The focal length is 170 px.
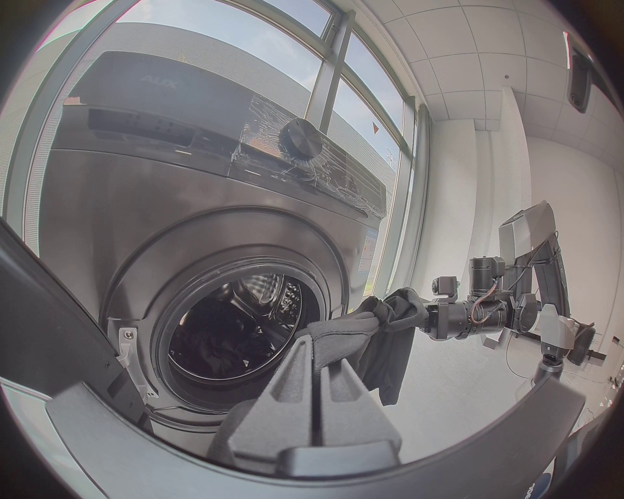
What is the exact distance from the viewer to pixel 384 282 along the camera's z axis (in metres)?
2.021

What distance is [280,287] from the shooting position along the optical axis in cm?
64.1

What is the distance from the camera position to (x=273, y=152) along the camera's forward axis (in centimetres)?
18.7

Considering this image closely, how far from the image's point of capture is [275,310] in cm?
63.7

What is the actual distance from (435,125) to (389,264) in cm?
233.5

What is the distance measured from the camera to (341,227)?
1.027 feet

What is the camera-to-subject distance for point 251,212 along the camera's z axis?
0.654ft

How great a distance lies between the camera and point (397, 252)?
2.041 metres

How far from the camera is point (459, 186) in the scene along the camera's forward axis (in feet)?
5.598

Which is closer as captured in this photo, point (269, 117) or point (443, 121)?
point (269, 117)

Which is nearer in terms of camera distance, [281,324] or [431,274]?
[281,324]

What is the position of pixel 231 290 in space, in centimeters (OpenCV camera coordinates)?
(-25.1, 13.0, 49.4)

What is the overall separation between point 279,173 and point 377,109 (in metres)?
1.821

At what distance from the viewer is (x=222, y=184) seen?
6.49 inches

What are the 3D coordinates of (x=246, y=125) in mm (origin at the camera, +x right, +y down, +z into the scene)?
(-73, -142, 159)

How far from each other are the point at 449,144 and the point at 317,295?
295.4 cm

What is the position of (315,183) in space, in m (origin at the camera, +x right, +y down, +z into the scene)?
(0.006, -0.099, 0.243)

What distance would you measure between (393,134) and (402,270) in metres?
1.671

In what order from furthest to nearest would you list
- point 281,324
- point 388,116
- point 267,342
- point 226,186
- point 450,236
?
point 450,236 > point 388,116 > point 281,324 > point 267,342 > point 226,186

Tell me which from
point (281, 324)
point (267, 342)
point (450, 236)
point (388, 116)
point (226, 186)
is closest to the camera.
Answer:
point (226, 186)

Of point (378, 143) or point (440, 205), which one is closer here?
point (378, 143)

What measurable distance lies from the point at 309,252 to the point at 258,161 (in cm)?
16.3

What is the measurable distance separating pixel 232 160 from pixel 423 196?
2.388 metres
